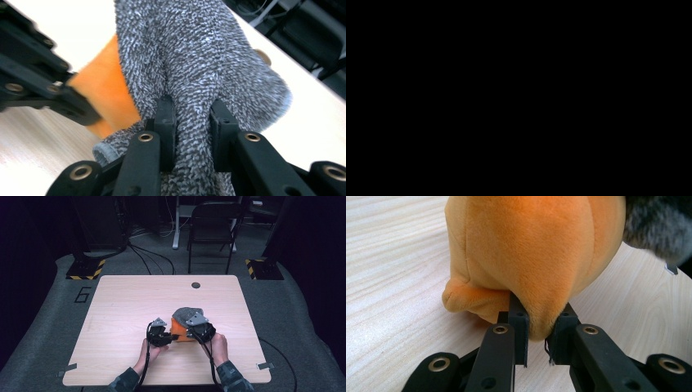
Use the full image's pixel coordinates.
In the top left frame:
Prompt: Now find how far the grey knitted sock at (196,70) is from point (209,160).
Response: 0.045 metres

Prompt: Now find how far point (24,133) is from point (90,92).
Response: 0.109 metres

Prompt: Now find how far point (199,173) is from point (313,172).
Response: 0.039 metres

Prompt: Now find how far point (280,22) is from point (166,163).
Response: 1.374 metres

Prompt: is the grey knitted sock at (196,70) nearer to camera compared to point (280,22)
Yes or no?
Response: yes

